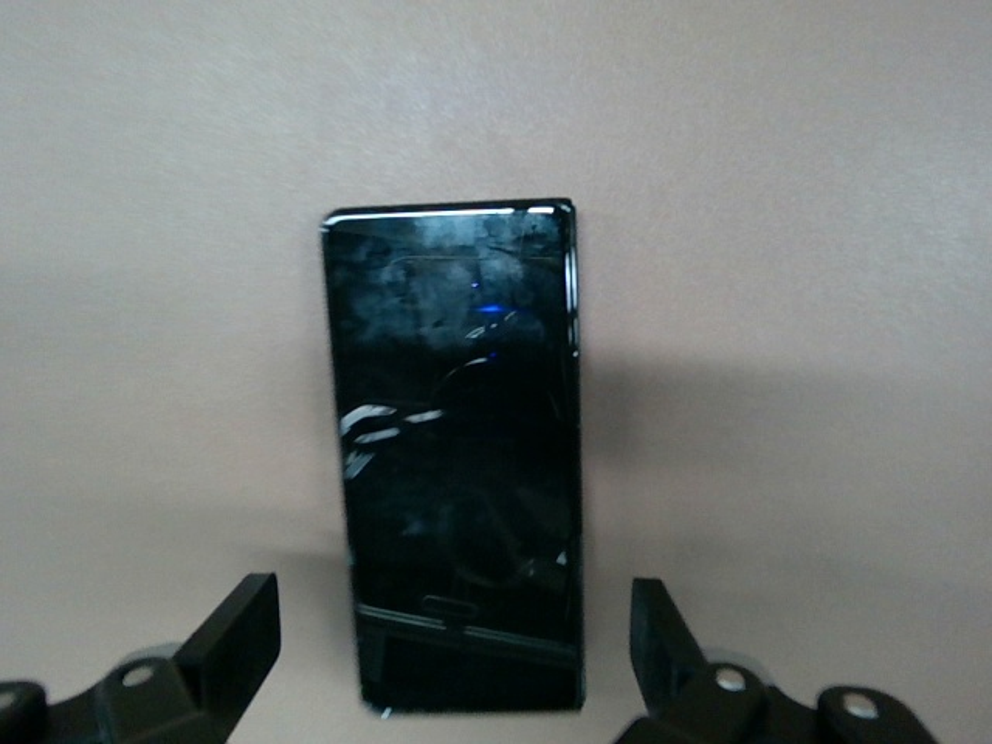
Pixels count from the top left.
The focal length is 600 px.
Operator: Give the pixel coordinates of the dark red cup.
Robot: Not in view
Operator: I'm wondering whether the phone is less wide than 14 centimetres. Return a boolean.
Robot: True
